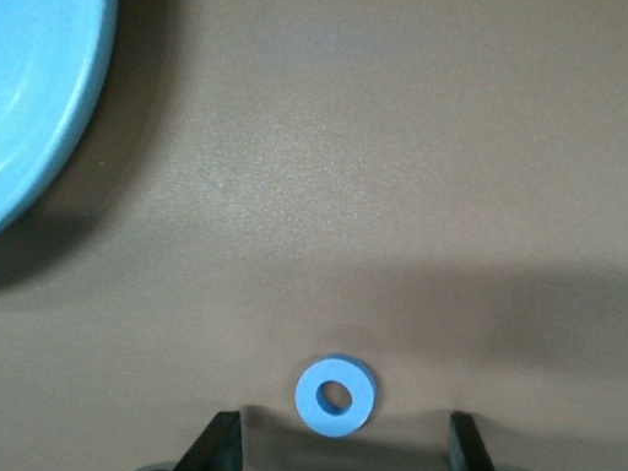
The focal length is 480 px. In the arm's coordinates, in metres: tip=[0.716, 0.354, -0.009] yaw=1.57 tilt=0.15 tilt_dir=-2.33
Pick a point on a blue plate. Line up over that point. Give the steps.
Blue plate: at (32, 76)
Going straight down, the gripper lands at: (348, 434)
Offset right in the image: about -0.097 m
Offset up in the image: about 0.120 m
Image right, in the arm's axes = (cos(yaw), sin(yaw)) = (cos(1.57), sin(1.57)) = (0.001, 1.000)
Image up, in the arm's axes = (-sin(yaw), cos(yaw)) = (-1.000, 0.001)
Move = offset right * image right + offset up * image up = -0.097 * (0.001, 1.000) + 0.120 * (-1.000, 0.001) = (-0.120, -0.097) m
New position = tip + move = (0.716, 0.354) + (-0.120, -0.097) = (0.596, 0.257) m
Length of the move = sqrt((-0.120)^2 + (-0.097)^2) = 0.154 m
Lined up already (within 0.02 m)? 0.154 >= 0.02, so no
